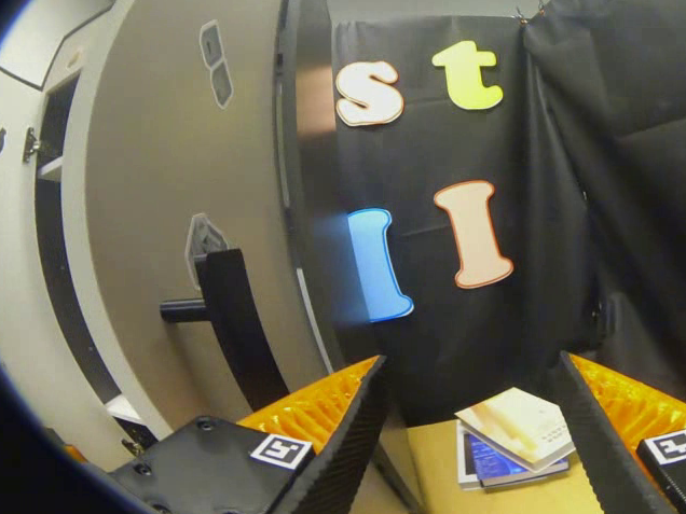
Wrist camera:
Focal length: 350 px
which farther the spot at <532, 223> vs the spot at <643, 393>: The spot at <532, 223>
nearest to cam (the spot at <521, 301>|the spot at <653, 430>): The spot at <653, 430>
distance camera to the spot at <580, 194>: 69.8 cm
